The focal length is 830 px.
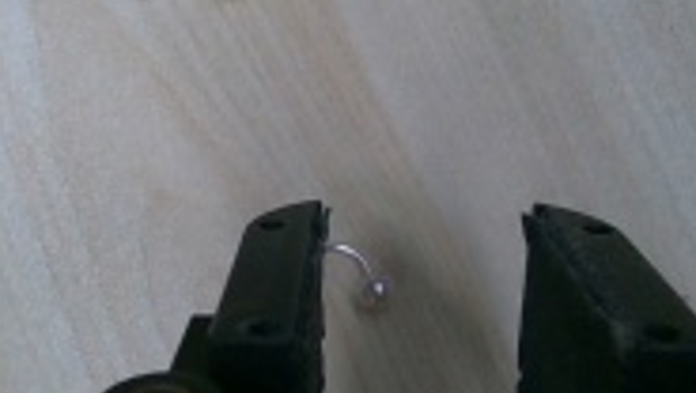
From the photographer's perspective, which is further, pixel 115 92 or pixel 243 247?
pixel 115 92

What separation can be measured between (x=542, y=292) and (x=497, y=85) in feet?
0.158

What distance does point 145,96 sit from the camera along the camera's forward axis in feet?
0.405

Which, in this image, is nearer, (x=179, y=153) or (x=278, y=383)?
(x=278, y=383)

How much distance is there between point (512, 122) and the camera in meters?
0.123

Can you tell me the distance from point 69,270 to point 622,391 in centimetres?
8.5

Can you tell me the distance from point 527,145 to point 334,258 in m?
0.033

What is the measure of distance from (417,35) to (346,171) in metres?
0.023

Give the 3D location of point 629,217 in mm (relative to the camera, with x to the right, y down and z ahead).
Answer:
(42, 3, 123)

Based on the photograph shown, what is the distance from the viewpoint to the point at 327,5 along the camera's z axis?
123 mm

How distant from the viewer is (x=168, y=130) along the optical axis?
123 mm

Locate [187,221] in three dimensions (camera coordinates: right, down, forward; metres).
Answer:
(-0.024, 0.004, 0.123)

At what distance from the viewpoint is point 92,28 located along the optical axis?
0.123 metres

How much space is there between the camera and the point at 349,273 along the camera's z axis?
0.123m

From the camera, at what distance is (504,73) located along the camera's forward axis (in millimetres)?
123

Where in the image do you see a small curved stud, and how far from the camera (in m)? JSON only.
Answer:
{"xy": [376, 289], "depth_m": 0.123}

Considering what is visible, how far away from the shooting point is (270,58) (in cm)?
12.3
